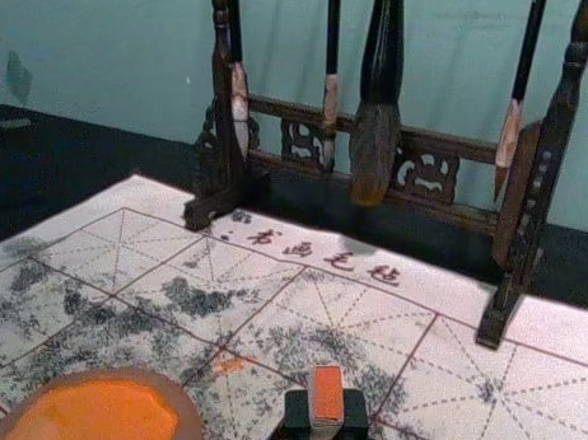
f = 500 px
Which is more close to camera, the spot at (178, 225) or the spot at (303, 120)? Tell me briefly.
The spot at (303, 120) is nearer the lens.

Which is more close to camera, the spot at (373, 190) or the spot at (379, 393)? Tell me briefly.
The spot at (379, 393) is nearer the lens.

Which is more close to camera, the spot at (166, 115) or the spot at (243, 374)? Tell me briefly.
The spot at (243, 374) is nearer the lens.

